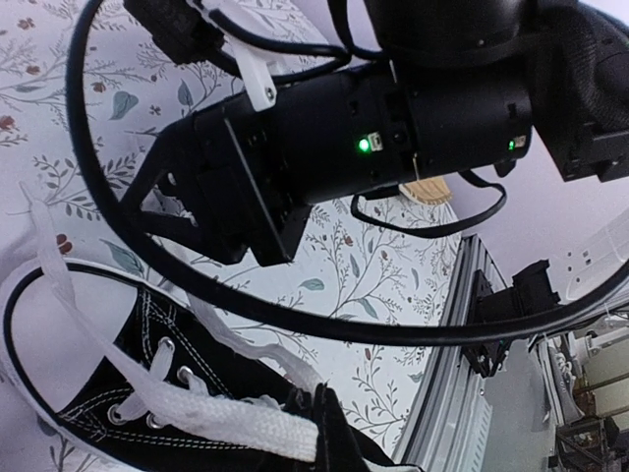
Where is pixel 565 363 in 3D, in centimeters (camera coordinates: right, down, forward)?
(63.2, 32.8, 62.5)

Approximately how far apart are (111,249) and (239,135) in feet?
0.38

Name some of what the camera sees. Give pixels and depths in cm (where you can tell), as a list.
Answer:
- flat white lace (226, 419)
- shoe (198, 383): 13.3 cm

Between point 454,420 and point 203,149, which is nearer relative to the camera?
point 203,149

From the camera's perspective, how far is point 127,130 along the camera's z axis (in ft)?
0.67

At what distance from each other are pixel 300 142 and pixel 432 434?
0.31m

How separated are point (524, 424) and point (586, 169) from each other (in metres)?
0.58

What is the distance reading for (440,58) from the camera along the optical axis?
0.281 feet

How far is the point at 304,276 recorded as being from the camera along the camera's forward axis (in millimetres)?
262

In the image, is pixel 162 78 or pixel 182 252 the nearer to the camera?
pixel 182 252

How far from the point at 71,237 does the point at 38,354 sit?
81mm

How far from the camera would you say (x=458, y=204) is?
0.61 metres

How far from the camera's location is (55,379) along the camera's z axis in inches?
3.67

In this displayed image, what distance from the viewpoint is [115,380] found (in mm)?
109

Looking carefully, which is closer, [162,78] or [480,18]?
[480,18]

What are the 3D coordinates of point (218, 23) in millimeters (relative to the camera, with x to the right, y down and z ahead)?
(-35, -78, 106)

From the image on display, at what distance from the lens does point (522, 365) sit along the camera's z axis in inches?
21.26

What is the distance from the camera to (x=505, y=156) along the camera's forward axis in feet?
0.38
